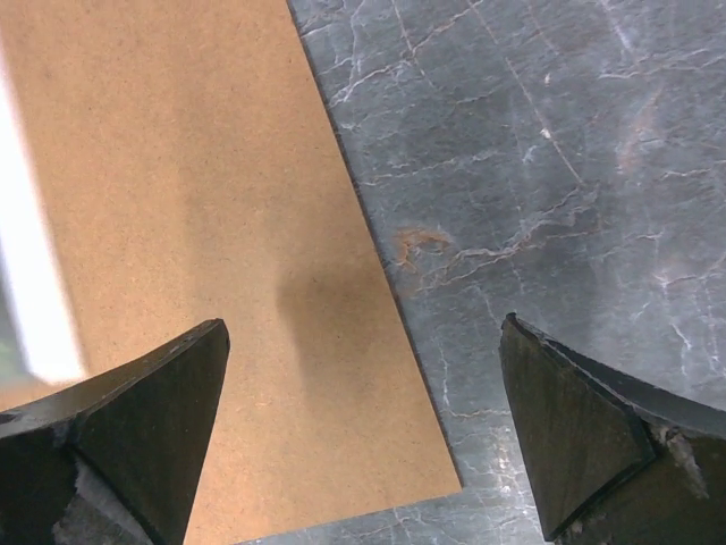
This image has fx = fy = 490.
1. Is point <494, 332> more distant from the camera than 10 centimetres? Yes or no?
yes
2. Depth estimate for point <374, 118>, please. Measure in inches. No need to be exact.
6 inches
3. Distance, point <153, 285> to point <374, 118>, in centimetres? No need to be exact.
10 centimetres
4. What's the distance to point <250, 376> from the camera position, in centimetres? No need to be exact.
18 centimetres
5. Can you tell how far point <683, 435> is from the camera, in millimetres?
63 millimetres
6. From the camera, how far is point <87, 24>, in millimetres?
176 millimetres
